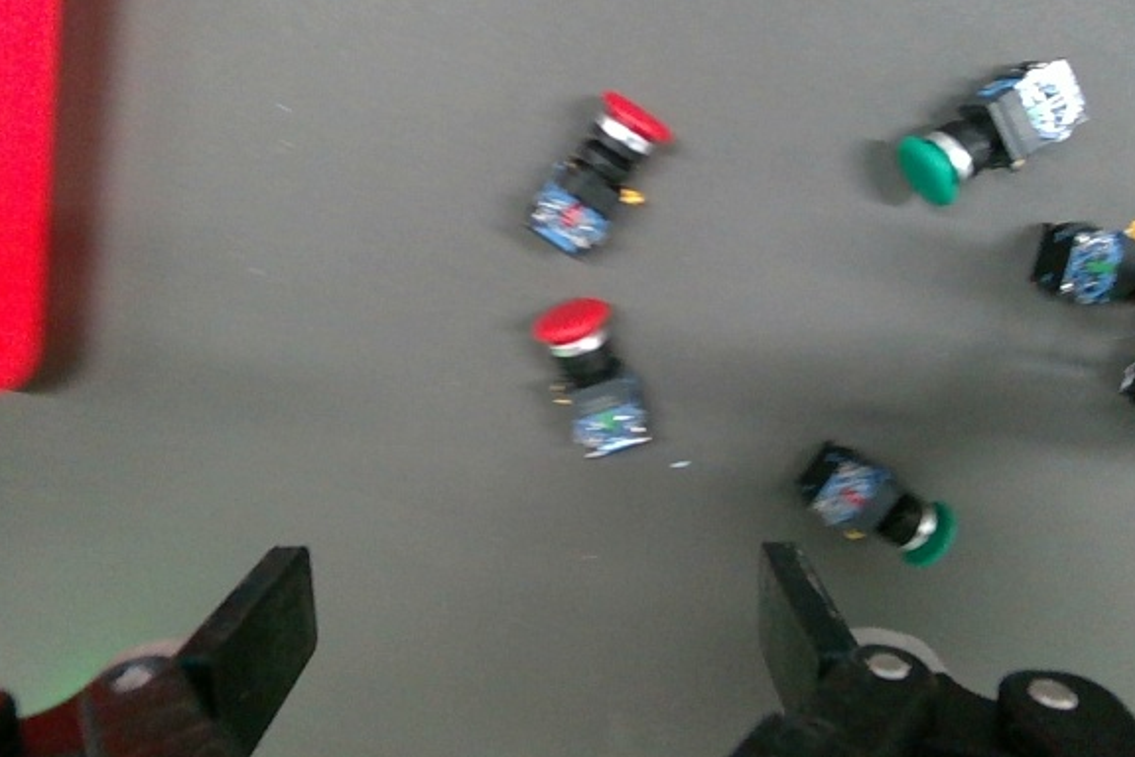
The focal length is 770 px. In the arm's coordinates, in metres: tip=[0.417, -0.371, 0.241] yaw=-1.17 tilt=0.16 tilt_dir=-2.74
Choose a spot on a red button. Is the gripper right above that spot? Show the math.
Red button: at (570, 322)
Spot straight below the gripper: (566, 319)
Error right in the picture ≈ 0.001 m
Error up in the picture ≈ -0.002 m
Picture right, in the arm's axes = (cos(yaw), sin(yaw)) = (cos(-1.17), sin(-1.17)) = (0.390, -0.921)
Picture up, in the arm's axes = (-sin(yaw), cos(yaw)) = (0.921, 0.390)
Move = error right * picture right + error up * picture up = 0.001 * (0.390, -0.921) + (-0.002) * (0.921, 0.390) = (-0.001, -0.002) m
Target = tip + move = (0.417, -0.371) + (-0.001, -0.002) = (0.416, -0.373) m
Distance to move = sqrt((-0.001)^2 + (-0.002)^2) = 0.002 m
Lined up (within 0.02 m)? 0.002 < 0.02, so yes
